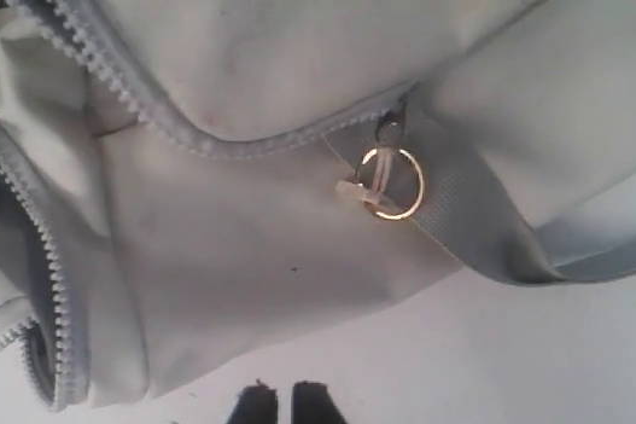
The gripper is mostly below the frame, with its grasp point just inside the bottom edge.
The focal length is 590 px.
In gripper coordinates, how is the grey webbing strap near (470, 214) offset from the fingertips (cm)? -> right 7.8 cm; up 0.5 cm; forward 13.3 cm
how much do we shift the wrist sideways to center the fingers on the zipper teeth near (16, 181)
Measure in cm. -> left 8.6 cm
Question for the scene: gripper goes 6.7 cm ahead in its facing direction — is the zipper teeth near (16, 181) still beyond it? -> yes
